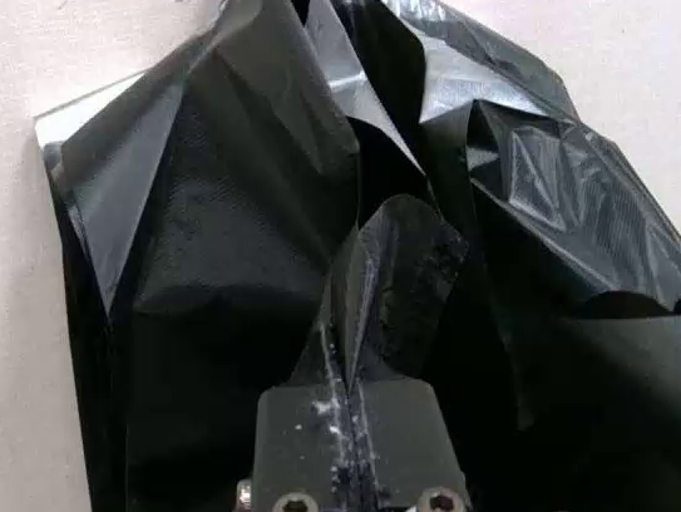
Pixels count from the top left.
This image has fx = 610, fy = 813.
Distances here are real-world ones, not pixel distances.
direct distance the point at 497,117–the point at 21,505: 29.7 centimeters
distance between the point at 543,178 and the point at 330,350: 5.2 centimeters
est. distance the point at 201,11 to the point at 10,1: 9.4 centimeters
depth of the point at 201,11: 33.0 centimeters
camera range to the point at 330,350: 11.0 centimeters
